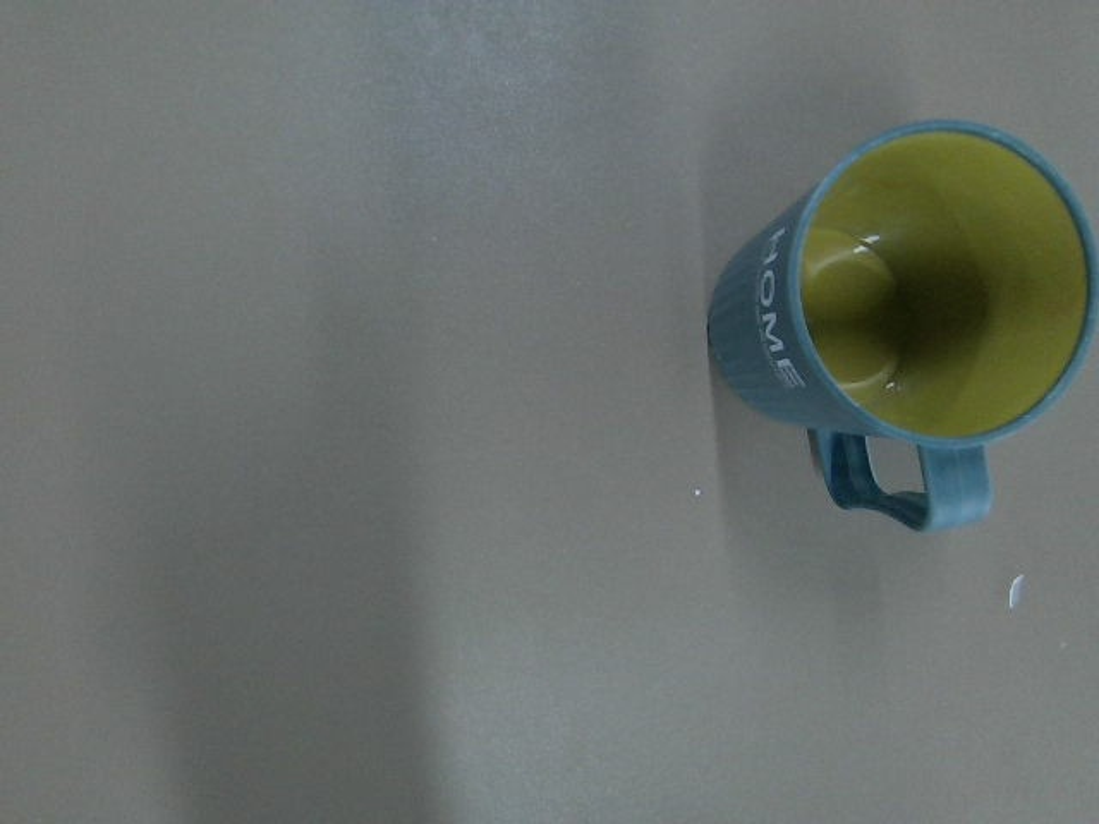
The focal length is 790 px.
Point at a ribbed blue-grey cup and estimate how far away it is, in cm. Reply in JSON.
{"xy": [910, 294], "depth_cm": 29.0}
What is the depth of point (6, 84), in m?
0.28
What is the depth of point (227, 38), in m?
0.29
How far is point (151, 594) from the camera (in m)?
0.29
